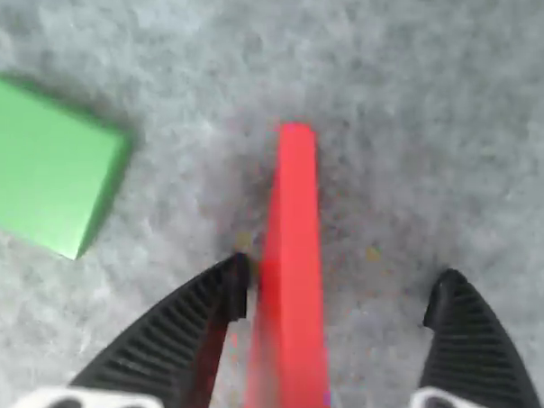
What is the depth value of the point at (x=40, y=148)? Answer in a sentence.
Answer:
The camera depth at the point at (x=40, y=148) is 9.8 centimeters.
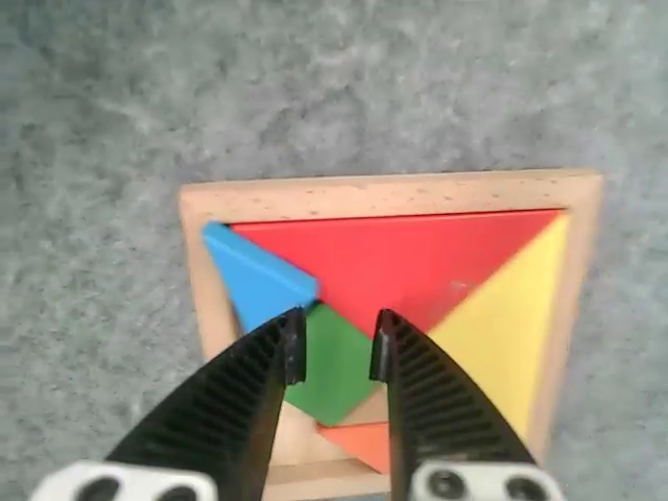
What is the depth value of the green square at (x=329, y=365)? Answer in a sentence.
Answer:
The camera depth at the green square at (x=329, y=365) is 16.3 centimeters.
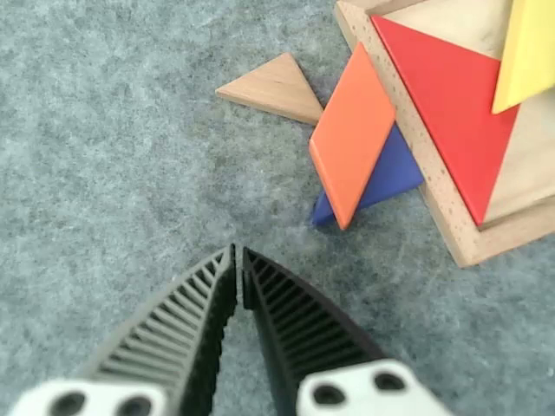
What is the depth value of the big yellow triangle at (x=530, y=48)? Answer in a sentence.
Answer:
The camera depth at the big yellow triangle at (x=530, y=48) is 14.2 centimeters.
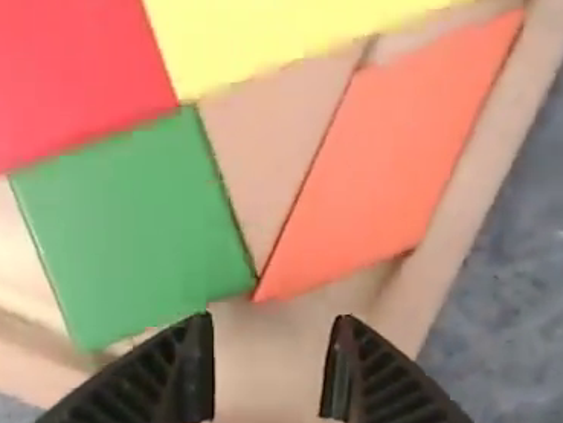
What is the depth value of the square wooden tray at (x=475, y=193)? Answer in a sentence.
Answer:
The camera depth at the square wooden tray at (x=475, y=193) is 14.6 centimeters.
